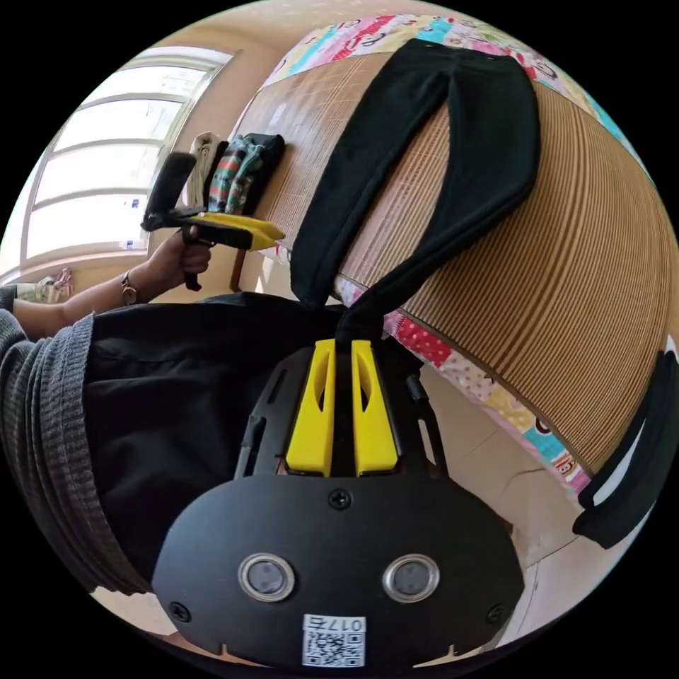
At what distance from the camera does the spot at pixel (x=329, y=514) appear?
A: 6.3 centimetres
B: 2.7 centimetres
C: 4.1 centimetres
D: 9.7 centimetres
C
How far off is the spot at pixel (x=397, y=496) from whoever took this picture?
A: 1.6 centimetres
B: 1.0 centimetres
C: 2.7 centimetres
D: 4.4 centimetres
D
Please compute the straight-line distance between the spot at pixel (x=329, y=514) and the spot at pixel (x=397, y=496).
1.9 centimetres
